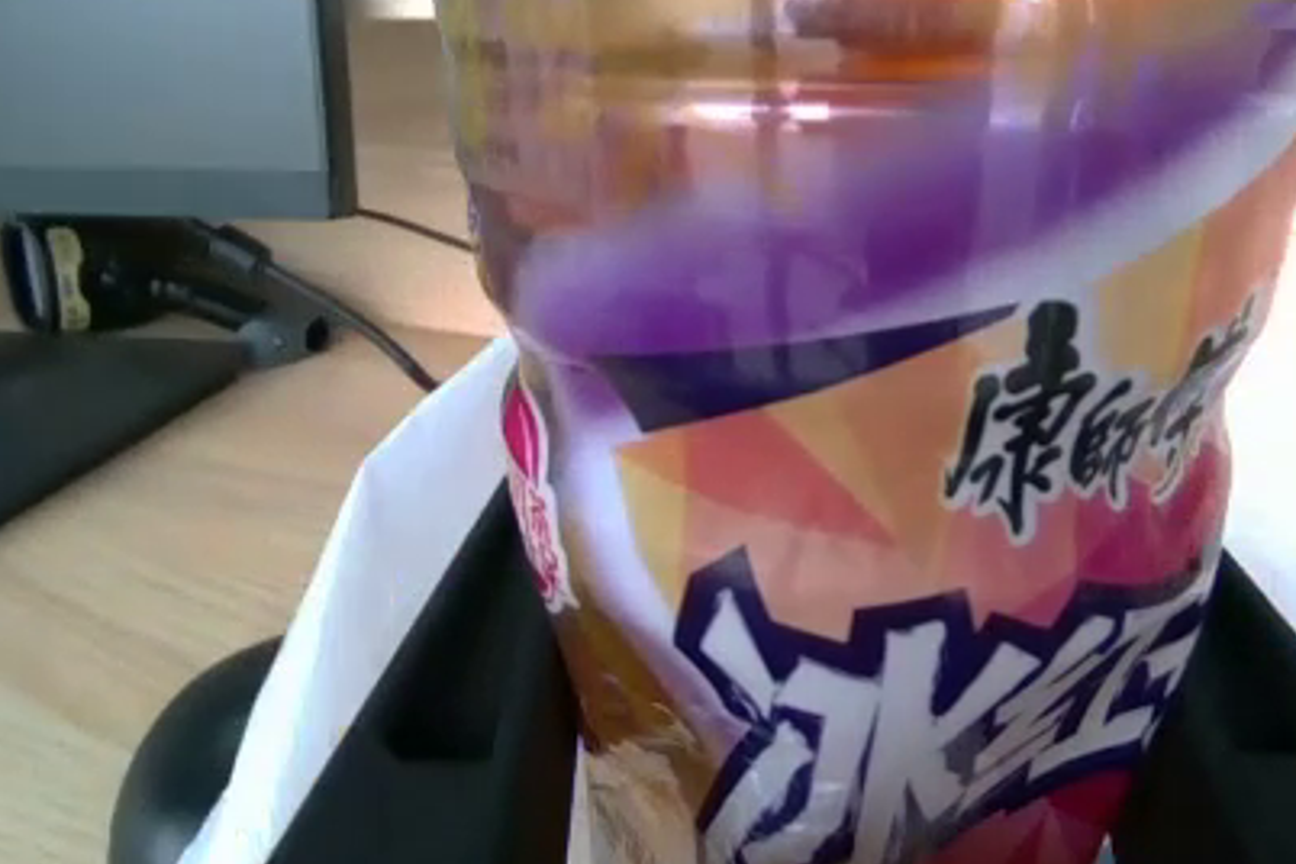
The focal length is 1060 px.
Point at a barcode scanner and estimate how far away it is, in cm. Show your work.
Location: (101, 272)
Endpoints: (6, 260), (273, 303)
Apparent size = √((273 − 6)² + (303 − 260)²) = 270 px
Real size ≈ 13.6 cm
Distance = focal length × real size / apparent size = 1060 × 13.6 / 270 = 53.4 cm
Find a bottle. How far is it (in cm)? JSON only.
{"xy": [891, 140], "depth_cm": 5.3}
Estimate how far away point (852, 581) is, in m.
0.065
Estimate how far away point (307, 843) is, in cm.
7.2
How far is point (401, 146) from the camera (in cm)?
51.3
